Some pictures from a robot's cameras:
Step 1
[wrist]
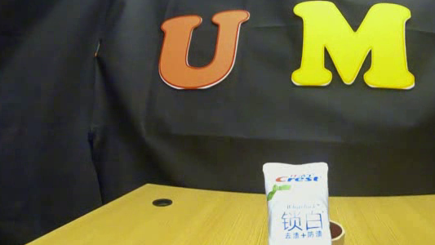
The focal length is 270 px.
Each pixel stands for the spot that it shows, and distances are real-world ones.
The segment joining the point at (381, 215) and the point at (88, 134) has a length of 36 in.
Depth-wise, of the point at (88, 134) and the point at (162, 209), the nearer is the point at (162, 209).
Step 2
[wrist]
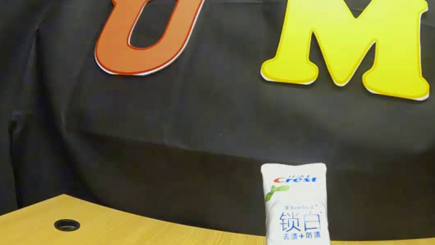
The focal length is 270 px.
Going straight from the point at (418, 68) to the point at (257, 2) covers 15 in.
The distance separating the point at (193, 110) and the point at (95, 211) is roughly 13 in.
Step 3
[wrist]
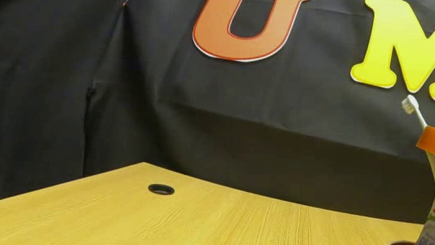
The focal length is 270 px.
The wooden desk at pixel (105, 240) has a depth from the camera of 10 in.
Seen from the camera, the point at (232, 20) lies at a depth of 26 in.
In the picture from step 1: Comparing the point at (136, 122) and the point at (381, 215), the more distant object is the point at (136, 122).
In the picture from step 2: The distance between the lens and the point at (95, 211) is 19 in.
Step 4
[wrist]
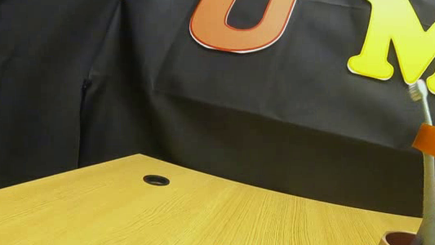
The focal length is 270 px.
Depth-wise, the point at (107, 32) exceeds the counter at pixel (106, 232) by 17 in.
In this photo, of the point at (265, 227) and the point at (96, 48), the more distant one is the point at (96, 48).
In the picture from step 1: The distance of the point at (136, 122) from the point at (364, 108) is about 27 in.
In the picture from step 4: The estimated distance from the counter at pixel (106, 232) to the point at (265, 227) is 9 in.
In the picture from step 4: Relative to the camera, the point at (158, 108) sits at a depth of 26 in.
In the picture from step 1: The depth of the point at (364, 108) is 24 in.
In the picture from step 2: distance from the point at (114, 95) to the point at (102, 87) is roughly 2 in
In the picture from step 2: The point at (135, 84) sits 22 in from the camera.
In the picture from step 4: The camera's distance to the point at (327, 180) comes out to 21 in.
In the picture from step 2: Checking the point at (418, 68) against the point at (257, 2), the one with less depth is the point at (418, 68).
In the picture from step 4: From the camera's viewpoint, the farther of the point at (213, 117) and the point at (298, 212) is the point at (213, 117).
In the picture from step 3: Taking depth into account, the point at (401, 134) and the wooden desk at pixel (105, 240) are 24 in apart.
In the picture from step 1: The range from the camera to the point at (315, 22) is 27 in.
